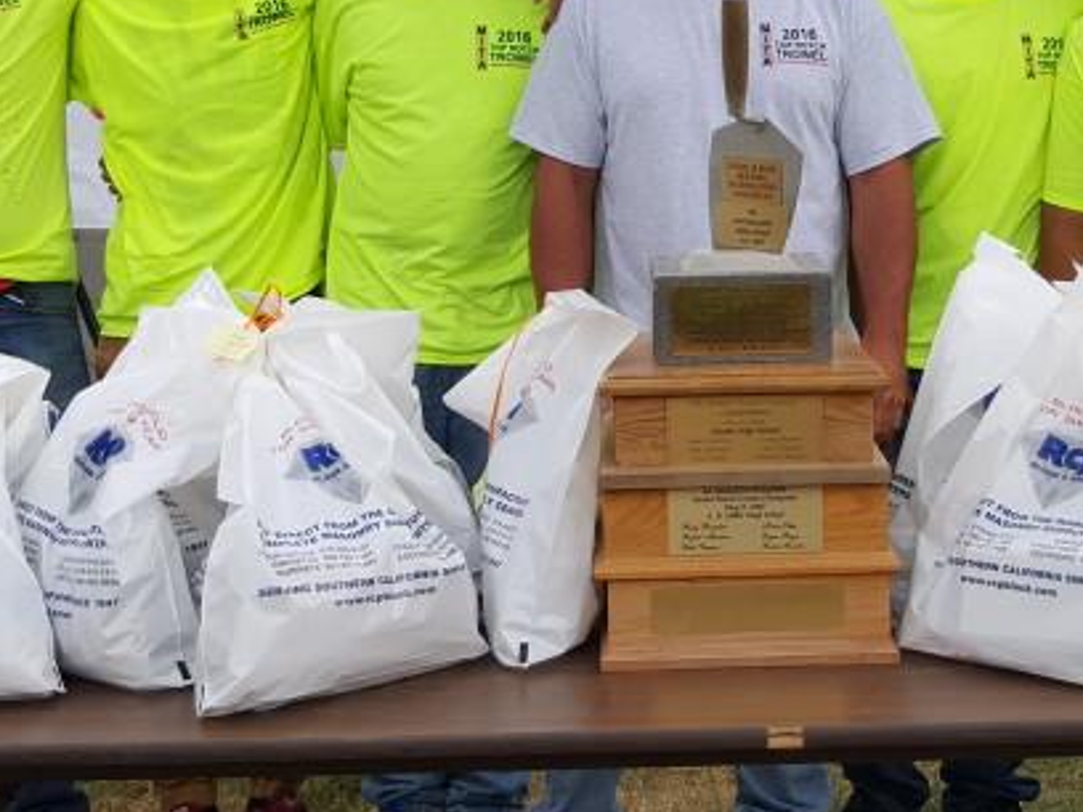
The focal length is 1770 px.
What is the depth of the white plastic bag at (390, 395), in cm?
202.0
